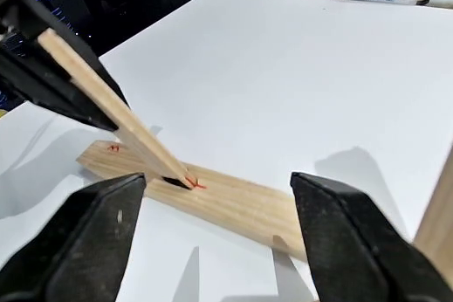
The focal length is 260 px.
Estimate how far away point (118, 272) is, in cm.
7.9
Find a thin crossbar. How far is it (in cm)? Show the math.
Pixel: (113, 108)
Edges: (40, 34), (186, 187)
Span in pixels = √((186 - 40)² + (187 - 34)²) = 211 px
Real span ≈ 12.7 cm
Distance from the camera = focal length · real span / span in pixels = 260 · 12.7 / 211 = 15.6 cm
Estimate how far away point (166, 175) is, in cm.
19.3
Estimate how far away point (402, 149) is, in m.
0.200
